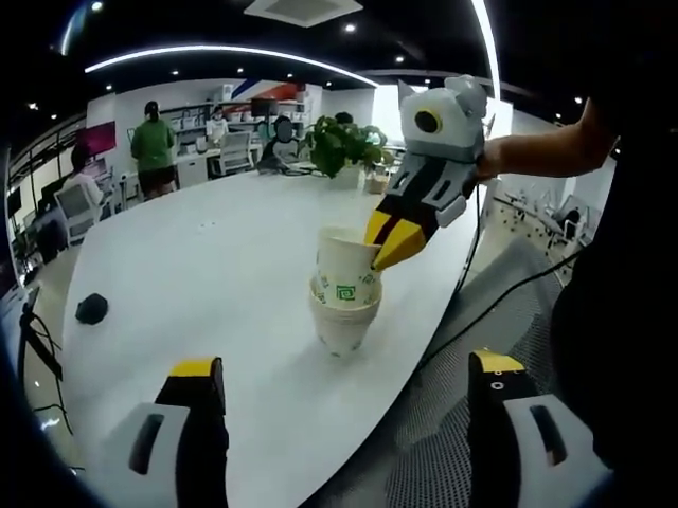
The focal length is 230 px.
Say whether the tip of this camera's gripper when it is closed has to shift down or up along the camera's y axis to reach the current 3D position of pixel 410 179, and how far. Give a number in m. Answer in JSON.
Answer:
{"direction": "up", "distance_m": 0.122}

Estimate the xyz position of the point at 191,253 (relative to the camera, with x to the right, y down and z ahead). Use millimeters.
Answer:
(-346, -1, 423)

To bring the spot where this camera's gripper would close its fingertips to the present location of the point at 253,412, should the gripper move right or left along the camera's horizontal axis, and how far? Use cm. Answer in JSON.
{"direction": "left", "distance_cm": 9.5}

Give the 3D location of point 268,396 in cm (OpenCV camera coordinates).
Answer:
(-8.5, 16.0, 20.5)

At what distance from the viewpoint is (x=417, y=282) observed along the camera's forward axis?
1.341 feet

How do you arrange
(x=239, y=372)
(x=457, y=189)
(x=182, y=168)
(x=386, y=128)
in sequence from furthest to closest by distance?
(x=386, y=128) > (x=182, y=168) > (x=239, y=372) > (x=457, y=189)

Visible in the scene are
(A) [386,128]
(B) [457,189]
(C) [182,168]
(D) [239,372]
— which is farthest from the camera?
(A) [386,128]

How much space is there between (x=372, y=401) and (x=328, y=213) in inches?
21.50

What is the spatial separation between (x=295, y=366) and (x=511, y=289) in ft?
0.99

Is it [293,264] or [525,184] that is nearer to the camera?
[293,264]

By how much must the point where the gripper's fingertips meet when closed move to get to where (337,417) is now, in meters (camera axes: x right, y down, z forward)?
(-0.004, 0.124, 0.069)

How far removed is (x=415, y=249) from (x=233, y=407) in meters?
0.25

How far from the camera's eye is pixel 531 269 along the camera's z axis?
222 millimetres

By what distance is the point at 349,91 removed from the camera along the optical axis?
213.72 inches

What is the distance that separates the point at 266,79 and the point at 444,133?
268.97 inches

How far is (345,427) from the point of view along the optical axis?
7.22 inches

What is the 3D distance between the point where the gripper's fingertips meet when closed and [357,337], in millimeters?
114

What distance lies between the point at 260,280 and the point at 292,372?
0.19 metres

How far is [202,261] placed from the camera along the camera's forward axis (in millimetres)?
403

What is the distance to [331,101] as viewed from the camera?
229.36 inches

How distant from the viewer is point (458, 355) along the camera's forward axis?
24.7cm

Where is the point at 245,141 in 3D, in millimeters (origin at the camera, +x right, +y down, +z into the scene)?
(-1371, -1570, 2618)

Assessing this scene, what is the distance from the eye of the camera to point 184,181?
7.109ft

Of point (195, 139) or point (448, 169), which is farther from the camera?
point (195, 139)

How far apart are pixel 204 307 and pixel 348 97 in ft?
23.15

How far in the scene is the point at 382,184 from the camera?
2.934 feet

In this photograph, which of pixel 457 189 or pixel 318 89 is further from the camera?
pixel 318 89
